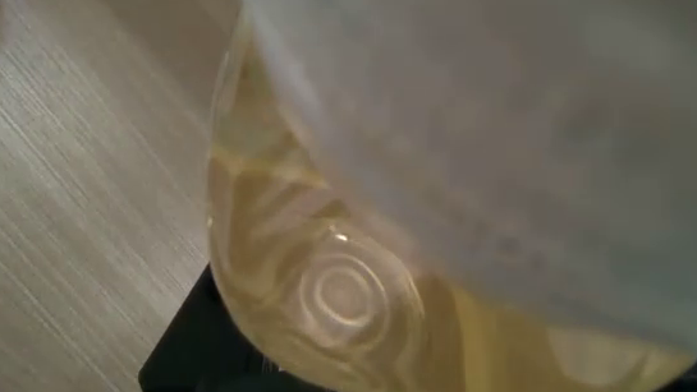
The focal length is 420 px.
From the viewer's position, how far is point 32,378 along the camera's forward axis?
28.8 centimetres

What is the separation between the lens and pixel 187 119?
16.28 inches

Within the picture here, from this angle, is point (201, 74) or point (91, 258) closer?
point (91, 258)

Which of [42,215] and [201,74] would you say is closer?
[42,215]

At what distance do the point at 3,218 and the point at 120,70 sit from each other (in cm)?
16.7

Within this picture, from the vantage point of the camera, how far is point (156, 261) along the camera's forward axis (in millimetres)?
353

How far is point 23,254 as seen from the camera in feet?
1.01

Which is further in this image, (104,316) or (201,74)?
(201,74)

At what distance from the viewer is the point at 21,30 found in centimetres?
36.5

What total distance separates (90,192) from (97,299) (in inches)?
3.51

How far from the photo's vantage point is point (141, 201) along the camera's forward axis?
364mm

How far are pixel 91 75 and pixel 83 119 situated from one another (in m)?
0.05

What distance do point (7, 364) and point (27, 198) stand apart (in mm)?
120

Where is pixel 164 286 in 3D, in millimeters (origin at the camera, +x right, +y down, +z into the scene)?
(-154, 76, 349)

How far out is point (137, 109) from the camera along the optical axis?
392 millimetres

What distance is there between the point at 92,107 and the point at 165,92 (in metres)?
0.07

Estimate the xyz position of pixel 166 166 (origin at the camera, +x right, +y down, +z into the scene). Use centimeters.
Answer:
(-16.8, -2.7, 38.7)

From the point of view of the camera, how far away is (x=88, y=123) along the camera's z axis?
36.5cm

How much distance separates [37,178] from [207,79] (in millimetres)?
183

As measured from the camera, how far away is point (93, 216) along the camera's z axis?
0.34 metres

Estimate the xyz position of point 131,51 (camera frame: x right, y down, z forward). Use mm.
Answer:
(-214, -143, 409)
